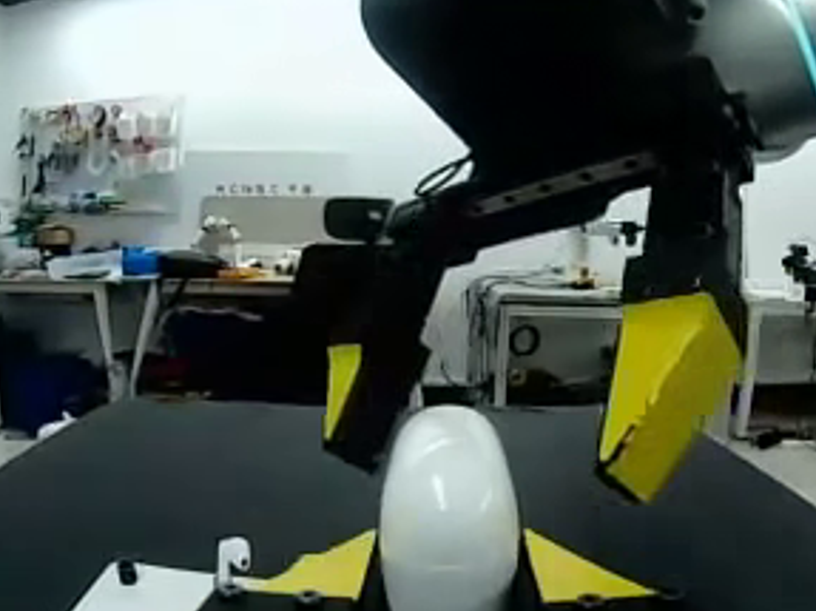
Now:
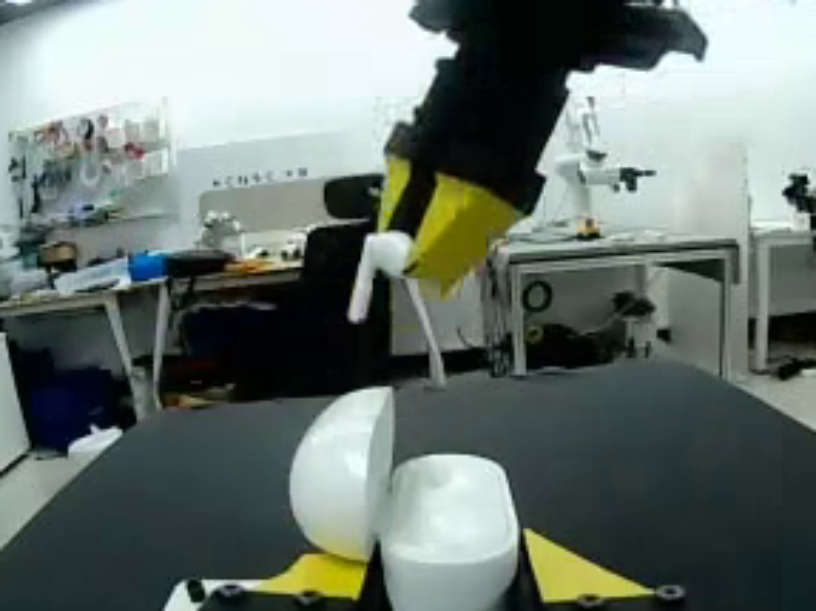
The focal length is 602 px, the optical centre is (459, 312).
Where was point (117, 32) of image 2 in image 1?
[142, 25]
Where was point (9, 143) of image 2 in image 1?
[21, 119]
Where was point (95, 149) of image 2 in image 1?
[104, 137]
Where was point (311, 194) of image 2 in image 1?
[311, 211]
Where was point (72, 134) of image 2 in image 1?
[84, 120]
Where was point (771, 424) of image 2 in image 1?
[754, 482]
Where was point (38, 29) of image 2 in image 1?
[66, 10]
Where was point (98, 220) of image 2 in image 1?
[98, 209]
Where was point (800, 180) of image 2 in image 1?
[799, 251]
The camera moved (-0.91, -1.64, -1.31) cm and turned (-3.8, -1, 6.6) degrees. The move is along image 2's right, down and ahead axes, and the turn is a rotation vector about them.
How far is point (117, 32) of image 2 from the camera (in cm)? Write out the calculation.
Same point in image 1: (142, 25)
Lens distortion: too large to triangulate
Estimated depth ≈ 279.4 cm
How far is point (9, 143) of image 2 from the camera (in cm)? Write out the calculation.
Same point in image 1: (21, 119)
Lens distortion: too large to triangulate
Estimated depth ≈ 280.7 cm
